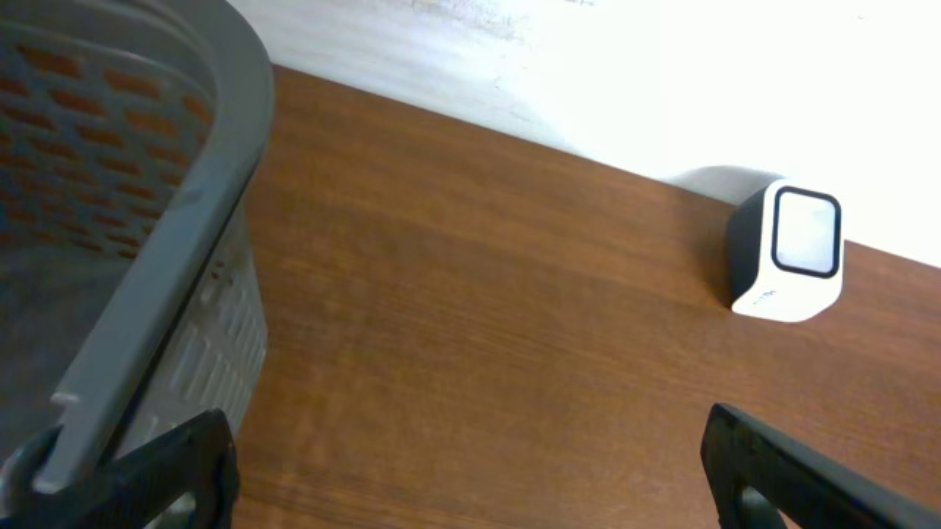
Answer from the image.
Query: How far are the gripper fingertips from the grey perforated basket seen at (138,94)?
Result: About 238 mm.
